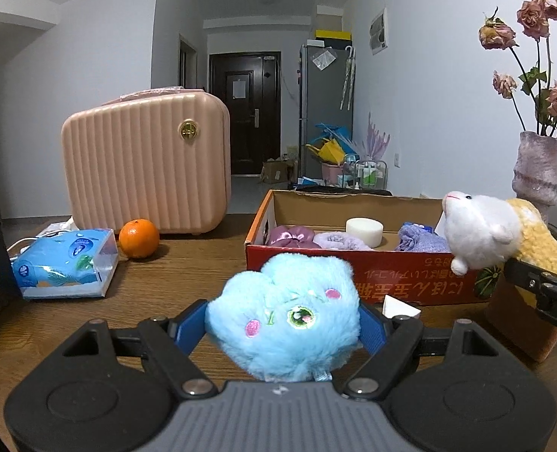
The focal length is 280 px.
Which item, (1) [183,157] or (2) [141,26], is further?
(2) [141,26]

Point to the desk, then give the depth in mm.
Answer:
(177, 273), 357 mm

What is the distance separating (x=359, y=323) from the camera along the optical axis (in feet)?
0.42

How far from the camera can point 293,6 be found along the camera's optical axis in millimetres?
3156

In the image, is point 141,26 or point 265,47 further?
point 265,47

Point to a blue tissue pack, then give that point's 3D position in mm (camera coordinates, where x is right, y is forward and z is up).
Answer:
(65,263), at (-256, 268, -43)

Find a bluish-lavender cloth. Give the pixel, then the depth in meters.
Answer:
(421, 241), 0.329 meters

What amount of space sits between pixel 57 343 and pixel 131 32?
2931 mm

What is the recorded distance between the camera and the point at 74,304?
0.27 m

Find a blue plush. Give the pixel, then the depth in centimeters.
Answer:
(288, 318), 12.2 centimeters

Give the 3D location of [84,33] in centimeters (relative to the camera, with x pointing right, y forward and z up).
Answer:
(-201.7, 190.6, 202.9)

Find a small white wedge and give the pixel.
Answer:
(400,308)

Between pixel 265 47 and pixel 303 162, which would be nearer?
pixel 303 162

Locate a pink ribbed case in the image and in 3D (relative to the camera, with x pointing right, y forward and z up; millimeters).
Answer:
[146, 171], at (-208, 410, 88)

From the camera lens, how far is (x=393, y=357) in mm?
71

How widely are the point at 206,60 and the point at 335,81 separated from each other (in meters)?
2.55

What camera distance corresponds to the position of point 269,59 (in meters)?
4.10

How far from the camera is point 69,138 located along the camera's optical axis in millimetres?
377

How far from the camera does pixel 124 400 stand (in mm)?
48

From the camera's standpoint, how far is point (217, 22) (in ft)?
11.74

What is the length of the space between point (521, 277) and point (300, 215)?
37.2 centimetres

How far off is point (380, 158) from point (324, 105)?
1063mm

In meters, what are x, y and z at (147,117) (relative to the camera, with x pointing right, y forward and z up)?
(-0.202, 0.380, 0.168)
